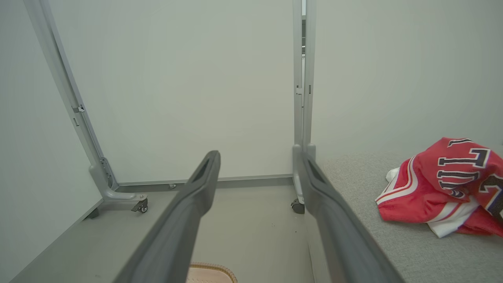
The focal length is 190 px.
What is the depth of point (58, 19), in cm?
72.5
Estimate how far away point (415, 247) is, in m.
0.254
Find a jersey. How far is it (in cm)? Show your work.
Position in the image: (442, 192)
Endpoints: (439, 140), (439, 237)
Apparent size = 237 - 140 = 97 px
Physical size ≈ 14.4 cm
Depth = focal length · physical size / apparent size = 190 · 14.4 / 97 = 28.2 cm
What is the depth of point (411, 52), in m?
0.717
